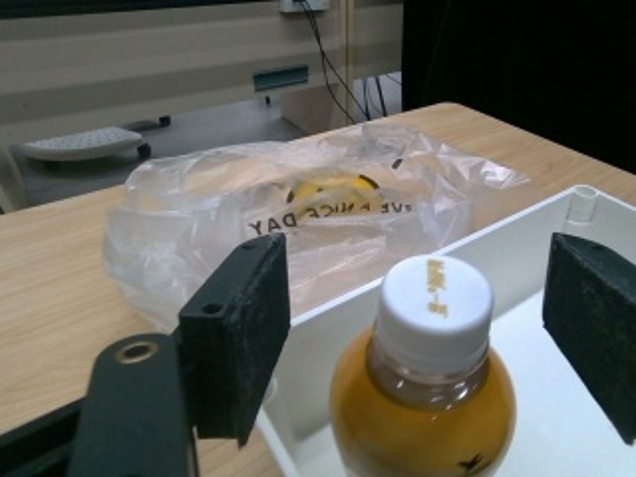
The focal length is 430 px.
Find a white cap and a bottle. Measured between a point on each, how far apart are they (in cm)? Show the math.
White cap: at (438, 301), depth ≈ 10.8 cm
Bottle: at (422, 394), depth ≈ 12.8 cm
Offset across the image ≈ 3.1 cm
Depth offset = 12.8 − 10.8 = 2.0 cm
Distance = √(offset across the image² + depth offset²) = √(3.1² + 2.0²) = 3.7 cm
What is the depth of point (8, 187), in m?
1.299
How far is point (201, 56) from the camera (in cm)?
134.5
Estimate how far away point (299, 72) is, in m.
1.562
